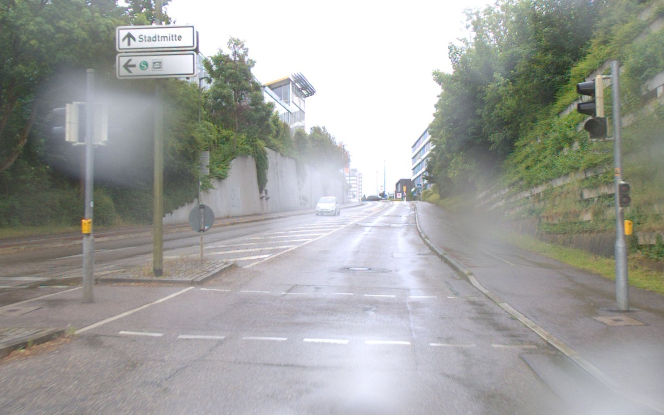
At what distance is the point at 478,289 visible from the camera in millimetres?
12794

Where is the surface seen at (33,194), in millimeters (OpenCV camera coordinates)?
(-12827, -543, 31004)

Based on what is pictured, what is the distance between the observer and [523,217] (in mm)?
28754

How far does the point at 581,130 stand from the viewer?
22917 millimetres

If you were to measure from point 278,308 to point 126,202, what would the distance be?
28.0 metres

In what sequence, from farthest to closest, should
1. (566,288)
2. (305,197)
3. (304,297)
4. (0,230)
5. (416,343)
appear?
(305,197)
(0,230)
(566,288)
(304,297)
(416,343)

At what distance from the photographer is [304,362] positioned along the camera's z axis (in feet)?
22.6

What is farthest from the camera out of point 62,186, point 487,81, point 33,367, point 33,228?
point 487,81

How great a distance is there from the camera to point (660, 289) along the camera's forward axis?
11.9m

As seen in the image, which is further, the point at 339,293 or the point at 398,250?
the point at 398,250

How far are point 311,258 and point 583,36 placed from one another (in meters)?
16.8

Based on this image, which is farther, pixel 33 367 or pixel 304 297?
pixel 304 297

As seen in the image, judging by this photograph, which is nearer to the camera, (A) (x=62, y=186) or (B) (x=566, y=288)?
(B) (x=566, y=288)

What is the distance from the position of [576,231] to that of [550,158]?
6.20m

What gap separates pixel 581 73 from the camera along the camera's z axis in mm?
26534

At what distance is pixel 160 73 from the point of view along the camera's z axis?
13375mm

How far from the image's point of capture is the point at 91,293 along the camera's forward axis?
34.6 feet

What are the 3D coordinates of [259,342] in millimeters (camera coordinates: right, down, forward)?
(-792, 1399, 7847)

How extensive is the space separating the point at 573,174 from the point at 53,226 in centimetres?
2147

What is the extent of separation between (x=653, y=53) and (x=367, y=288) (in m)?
9.74

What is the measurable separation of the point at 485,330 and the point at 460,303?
241 cm

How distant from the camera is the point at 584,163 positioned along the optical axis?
67.0 feet

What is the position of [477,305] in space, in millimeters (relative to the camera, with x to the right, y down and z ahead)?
(2186, 1408, 10931)
